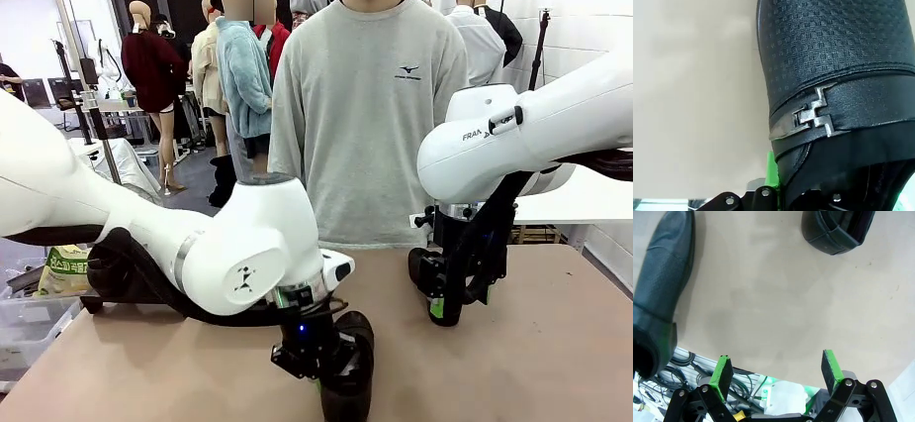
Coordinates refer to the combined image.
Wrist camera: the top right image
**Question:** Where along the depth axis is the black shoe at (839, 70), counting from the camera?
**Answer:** around 9.5 centimetres

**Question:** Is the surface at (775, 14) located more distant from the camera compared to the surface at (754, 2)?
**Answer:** no

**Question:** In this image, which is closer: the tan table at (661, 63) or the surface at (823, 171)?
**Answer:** the surface at (823, 171)

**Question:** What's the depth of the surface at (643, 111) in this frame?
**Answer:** around 18.5 centimetres

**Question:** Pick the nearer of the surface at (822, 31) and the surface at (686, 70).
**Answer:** the surface at (822, 31)

